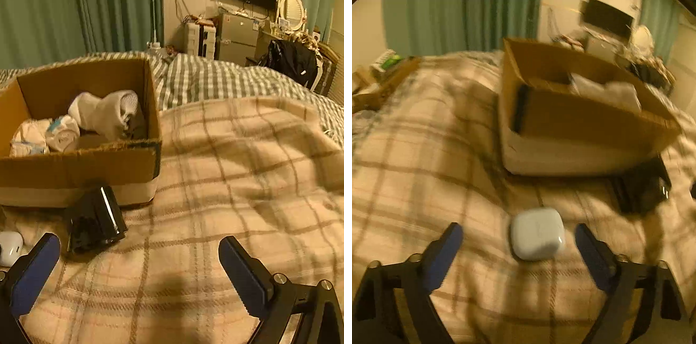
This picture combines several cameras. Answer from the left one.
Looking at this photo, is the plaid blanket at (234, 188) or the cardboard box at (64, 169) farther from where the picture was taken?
The plaid blanket is the farther one.

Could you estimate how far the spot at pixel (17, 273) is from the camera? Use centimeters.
Roughly 5.2 cm from the viewpoint.

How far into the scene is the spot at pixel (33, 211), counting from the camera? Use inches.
7.6 in, roughly.

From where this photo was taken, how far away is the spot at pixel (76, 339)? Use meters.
That's 0.088 m.

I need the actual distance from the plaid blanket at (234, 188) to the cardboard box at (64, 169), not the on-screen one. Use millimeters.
I get 180 mm.

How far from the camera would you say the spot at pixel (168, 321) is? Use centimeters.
Close to 10.3 cm.

